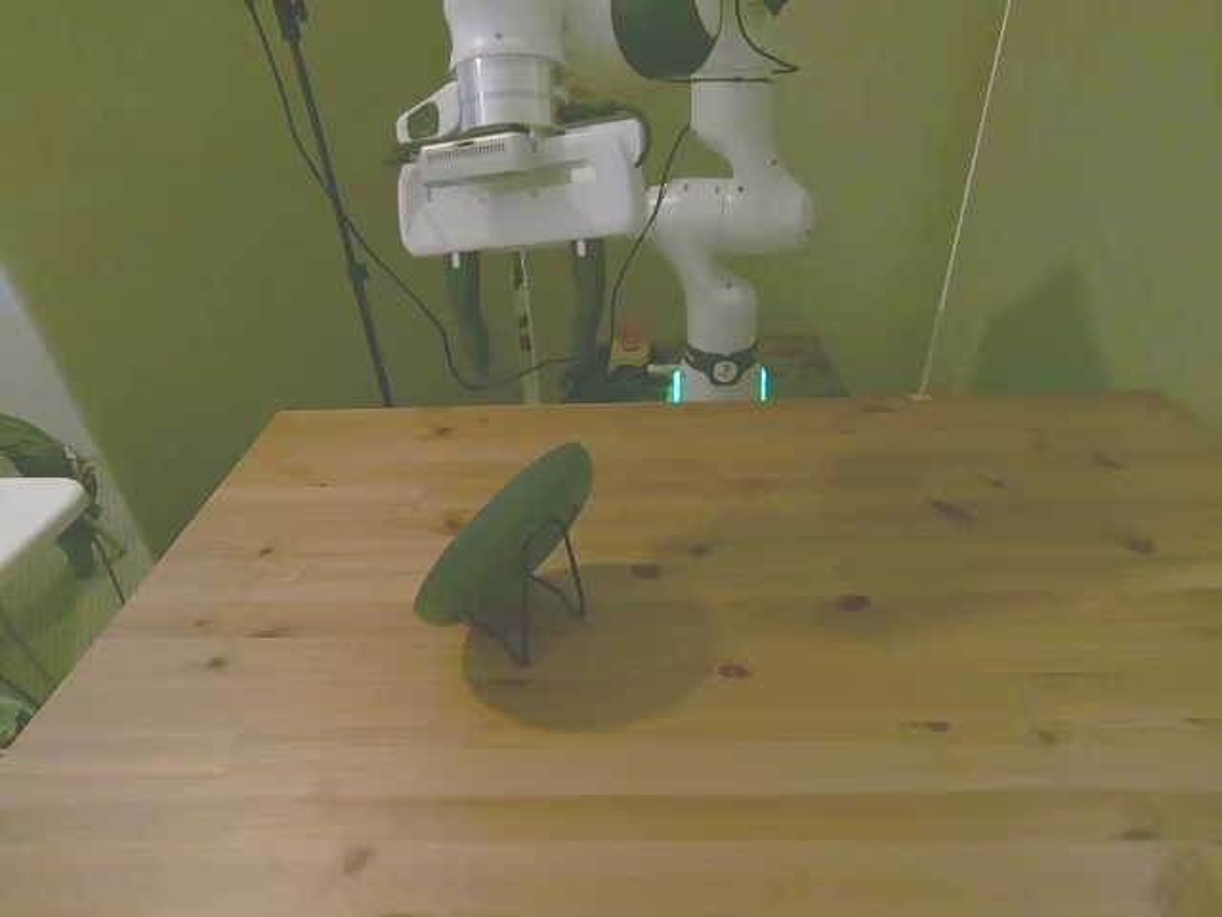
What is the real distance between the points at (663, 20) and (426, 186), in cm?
21.3
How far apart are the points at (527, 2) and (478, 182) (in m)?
0.124
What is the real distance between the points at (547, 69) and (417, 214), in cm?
14.8
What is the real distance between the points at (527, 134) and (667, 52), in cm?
12.1
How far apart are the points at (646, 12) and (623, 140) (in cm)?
9.6
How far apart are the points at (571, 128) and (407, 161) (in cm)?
13.6
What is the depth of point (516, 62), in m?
0.510
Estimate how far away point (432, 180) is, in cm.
57.4
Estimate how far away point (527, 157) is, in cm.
53.8
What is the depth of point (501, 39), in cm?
50.7
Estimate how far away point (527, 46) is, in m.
0.511
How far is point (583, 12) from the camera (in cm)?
55.2
